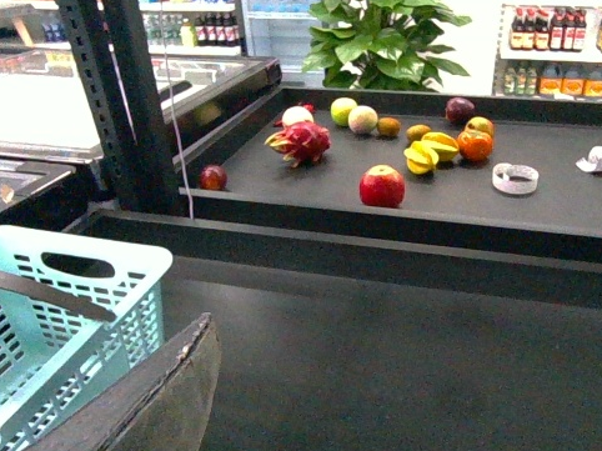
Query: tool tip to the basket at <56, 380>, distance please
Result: 445 millimetres
